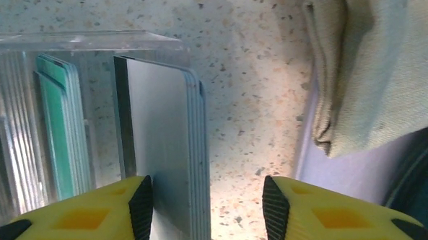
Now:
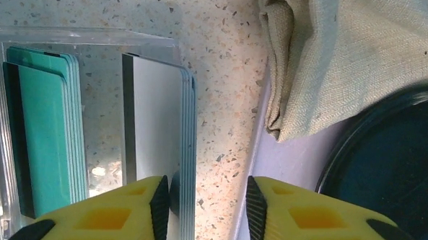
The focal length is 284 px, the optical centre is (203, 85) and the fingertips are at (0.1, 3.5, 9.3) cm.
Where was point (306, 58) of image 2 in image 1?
[364, 56]
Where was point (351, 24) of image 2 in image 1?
[426, 11]
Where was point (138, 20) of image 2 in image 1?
[164, 19]
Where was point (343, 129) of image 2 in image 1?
[416, 142]
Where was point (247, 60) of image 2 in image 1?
[291, 59]
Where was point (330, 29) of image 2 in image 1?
[398, 19]
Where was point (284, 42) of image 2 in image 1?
[334, 37]
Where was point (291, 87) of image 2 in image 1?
[345, 93]
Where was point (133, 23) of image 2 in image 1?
[160, 23]
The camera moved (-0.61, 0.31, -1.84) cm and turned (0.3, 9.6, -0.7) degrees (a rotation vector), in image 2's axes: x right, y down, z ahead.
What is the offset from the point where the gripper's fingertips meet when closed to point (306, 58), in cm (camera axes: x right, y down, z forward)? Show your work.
In image 1: (364, 56)
Lens distortion: small
With the camera's turn undone = (364, 56) rotated by (-0.3, -9.6, 0.7) degrees = (306, 61)
Shift in y = 61 − 58 = 3 px, too small to triangulate
Depth by eye ≈ 12.0 cm
Right of the camera = (x − centre x) × depth / focal length = (306 − 203) × 12.0 / 284 = 4.4 cm
Down from the camera = (y − centre y) × depth / focal length = (58 − 85) × 12.0 / 284 = -1.1 cm
From the fingertips = (right, down, depth) − fingertips = (4.4, -1.1, 12.0) − (0.1, 3.5, 9.3) = (4.3, -4.6, 2.7) cm
Between the fingers? no
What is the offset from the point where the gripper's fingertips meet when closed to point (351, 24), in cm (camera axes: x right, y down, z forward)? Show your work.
In image 1: (426, 11)
Lens distortion: small
With the camera's turn undone = (426, 11) rotated by (-0.3, -9.6, 0.7) degrees = (358, 22)
Shift in x = 358 − 351 = 7 px, too small to triangulate
Depth by eye ≈ 15.2 cm
Right of the camera = (x − centre x) × depth / focal length = (351 − 203) × 15.2 / 284 = 7.9 cm
Down from the camera = (y − centre y) × depth / focal length = (24 − 85) × 15.2 / 284 = -3.3 cm
From the fingertips = (right, down, depth) − fingertips = (7.9, -3.3, 15.2) − (0.1, 3.5, 9.3) = (7.8, -6.8, 5.9) cm
Between the fingers? no
